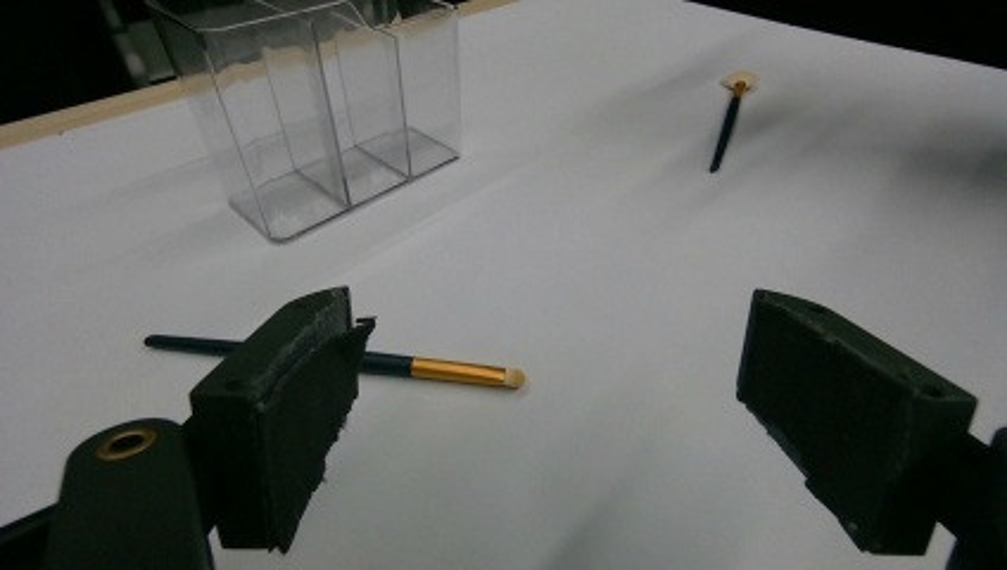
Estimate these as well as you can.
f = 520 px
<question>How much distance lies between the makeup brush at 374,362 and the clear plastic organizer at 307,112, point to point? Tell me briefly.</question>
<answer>About 11.7 centimetres, straight-line.</answer>
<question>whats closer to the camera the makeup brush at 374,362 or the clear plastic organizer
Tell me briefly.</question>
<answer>I'd say the makeup brush.</answer>
